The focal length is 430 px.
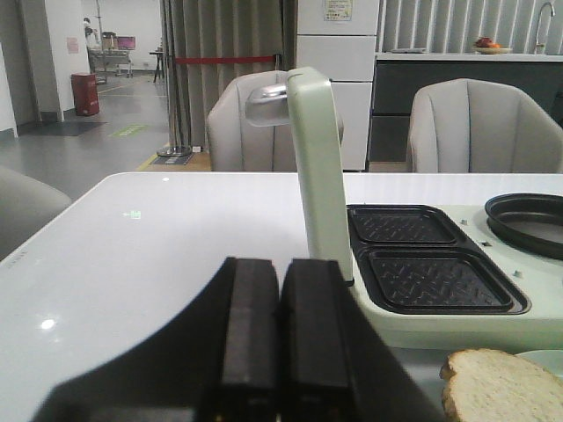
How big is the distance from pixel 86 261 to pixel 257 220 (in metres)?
0.257

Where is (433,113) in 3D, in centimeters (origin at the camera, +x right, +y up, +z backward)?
(47.5, 24.4, -136.4)

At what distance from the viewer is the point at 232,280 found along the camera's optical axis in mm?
104

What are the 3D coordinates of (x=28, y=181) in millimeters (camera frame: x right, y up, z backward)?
(-427, 17, -733)

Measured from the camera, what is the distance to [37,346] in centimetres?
40.5

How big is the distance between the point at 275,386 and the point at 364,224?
1.571ft

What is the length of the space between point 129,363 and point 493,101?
152.5cm

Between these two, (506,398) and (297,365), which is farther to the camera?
(506,398)

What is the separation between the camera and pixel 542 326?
1.185 ft

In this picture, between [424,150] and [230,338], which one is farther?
[424,150]

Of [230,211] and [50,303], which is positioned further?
[230,211]

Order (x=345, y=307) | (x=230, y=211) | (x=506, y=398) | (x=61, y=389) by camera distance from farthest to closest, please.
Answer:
(x=230, y=211) > (x=506, y=398) > (x=345, y=307) > (x=61, y=389)

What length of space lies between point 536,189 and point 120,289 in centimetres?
77.3

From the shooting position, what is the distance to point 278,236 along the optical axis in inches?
25.15

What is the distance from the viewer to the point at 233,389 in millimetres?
72

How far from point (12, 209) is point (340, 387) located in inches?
30.17

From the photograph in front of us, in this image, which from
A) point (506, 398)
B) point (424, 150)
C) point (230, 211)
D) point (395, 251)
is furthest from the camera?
point (424, 150)

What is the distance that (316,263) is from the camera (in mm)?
113

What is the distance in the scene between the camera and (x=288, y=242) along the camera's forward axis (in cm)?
62.0

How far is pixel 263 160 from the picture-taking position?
5.473 ft

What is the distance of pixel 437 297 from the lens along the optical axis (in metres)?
0.390

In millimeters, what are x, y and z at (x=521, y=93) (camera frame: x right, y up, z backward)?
(755, 309, -1375)

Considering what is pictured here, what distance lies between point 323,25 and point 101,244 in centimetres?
291.7
